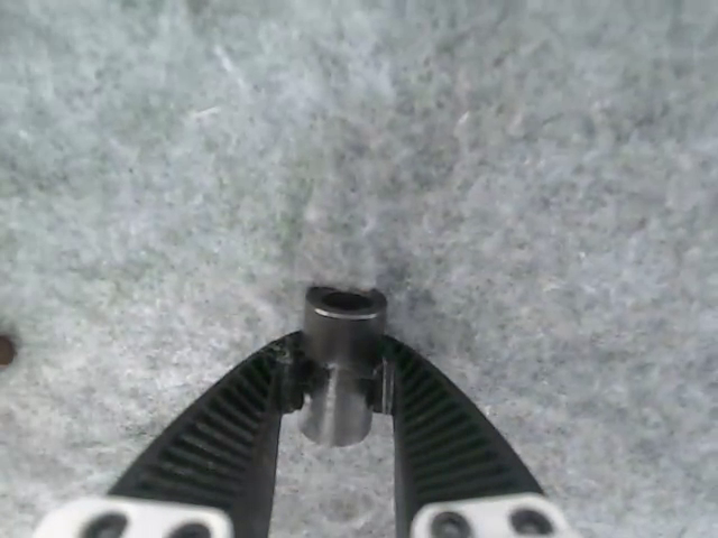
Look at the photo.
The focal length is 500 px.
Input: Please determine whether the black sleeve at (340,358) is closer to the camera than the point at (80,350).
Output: yes
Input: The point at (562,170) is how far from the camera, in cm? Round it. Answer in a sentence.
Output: Relative to the camera, the point at (562,170) sits at a depth of 11 centimetres.
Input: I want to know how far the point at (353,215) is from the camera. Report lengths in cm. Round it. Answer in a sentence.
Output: The camera sees the point at (353,215) at a depth of 11 centimetres.
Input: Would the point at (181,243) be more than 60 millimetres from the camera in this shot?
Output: yes
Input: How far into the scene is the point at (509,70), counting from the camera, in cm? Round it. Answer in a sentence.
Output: The point at (509,70) has a depth from the camera of 10 centimetres.
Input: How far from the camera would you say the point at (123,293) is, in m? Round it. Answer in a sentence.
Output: Along the camera's viewing axis, the point at (123,293) is 0.12 metres out.
